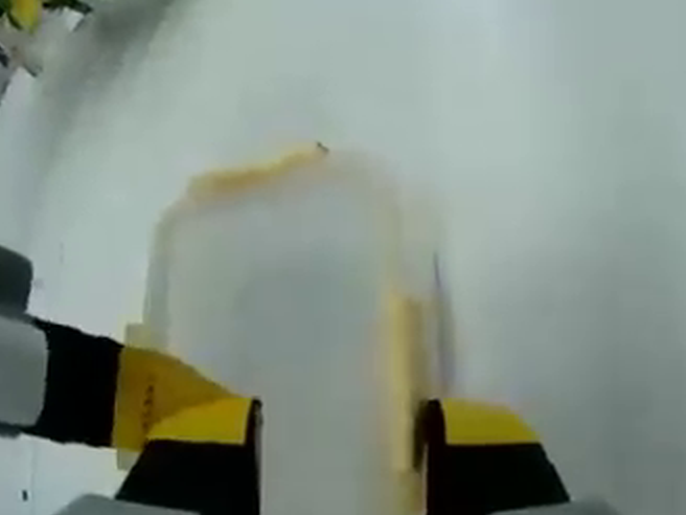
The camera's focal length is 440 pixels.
### is the spot at pixel (x=643, y=191) nearer to camera compared to the spot at pixel (x=551, y=95)
(yes/no)
yes

### need distance the table located at (x=582, y=97) to the container located at (x=293, y=390)
Use mm. Answer in a sentence.
The actual distance between the table located at (x=582, y=97) and the container located at (x=293, y=390) is close to 203 mm.

### What depth would a depth sensor at the camera report for the table located at (x=582, y=97)? Use mm. Answer in a sentence.
Judging by eye, the table located at (x=582, y=97) is 185 mm from the camera.

### Depth estimate for the container located at (x=293, y=390), please. Use mm. Answer in a sentence.
The container located at (x=293, y=390) sits 210 mm from the camera.

### Is the spot at pixel (x=567, y=197) further back in the scene than the spot at pixel (x=270, y=306)? (yes/no)
no

### Next, the distance between the spot at pixel (x=243, y=1) and the spot at pixel (x=270, y=306). Use mm. Answer in a sentence.
In the real scene, the spot at pixel (x=243, y=1) and the spot at pixel (x=270, y=306) are separated by 292 mm, point to point.

### Distance from camera: which is greater, the spot at pixel (x=655, y=396) or the spot at pixel (x=243, y=1)? Answer in a sentence.
Comparing how far the spot at pixel (x=655, y=396) and the spot at pixel (x=243, y=1) are from the camera, the farther is the spot at pixel (x=243, y=1).

